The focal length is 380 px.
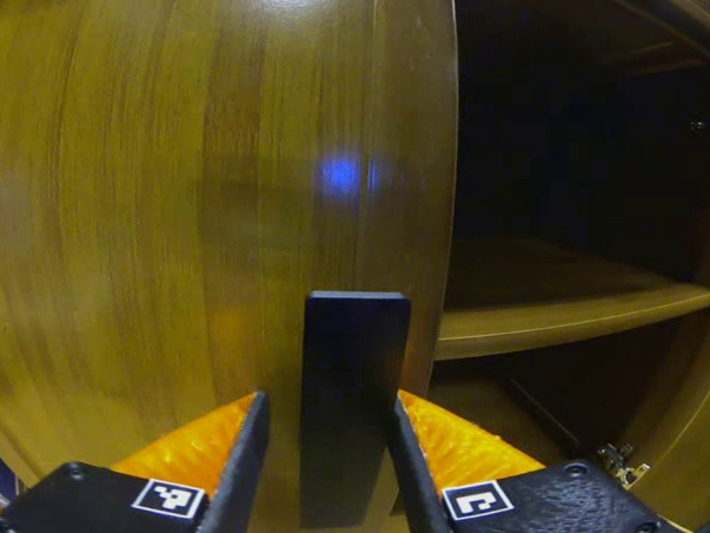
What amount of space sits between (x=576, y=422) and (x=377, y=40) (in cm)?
48.9

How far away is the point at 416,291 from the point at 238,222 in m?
0.072

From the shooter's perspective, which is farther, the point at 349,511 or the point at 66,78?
the point at 349,511

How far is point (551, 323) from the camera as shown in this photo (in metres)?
0.164

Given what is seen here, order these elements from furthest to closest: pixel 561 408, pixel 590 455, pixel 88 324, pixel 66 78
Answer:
pixel 561 408 → pixel 590 455 → pixel 88 324 → pixel 66 78

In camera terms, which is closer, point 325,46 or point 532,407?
point 325,46

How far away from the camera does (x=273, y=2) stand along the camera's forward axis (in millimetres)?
103

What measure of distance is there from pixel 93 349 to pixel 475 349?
0.544ft

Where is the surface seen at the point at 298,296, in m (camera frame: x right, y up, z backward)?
(-0.021, -0.013, -0.142)

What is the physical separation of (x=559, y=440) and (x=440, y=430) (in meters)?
0.422

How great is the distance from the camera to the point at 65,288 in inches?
4.80

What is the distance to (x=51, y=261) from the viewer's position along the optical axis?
0.384ft

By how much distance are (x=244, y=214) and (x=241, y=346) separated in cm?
6.0

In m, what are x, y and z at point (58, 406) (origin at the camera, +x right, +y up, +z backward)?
(-0.152, -0.089, -0.139)

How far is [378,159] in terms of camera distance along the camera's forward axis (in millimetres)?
127

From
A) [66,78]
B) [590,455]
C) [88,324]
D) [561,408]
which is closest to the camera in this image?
[66,78]

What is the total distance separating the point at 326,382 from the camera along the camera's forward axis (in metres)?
0.117

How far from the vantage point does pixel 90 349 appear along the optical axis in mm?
133

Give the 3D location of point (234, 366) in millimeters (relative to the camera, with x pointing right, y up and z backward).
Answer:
(-49, -48, -147)

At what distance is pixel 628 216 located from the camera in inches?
12.10

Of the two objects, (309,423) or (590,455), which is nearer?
(309,423)

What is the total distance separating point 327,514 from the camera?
0.447 feet

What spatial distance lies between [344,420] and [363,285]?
56 millimetres
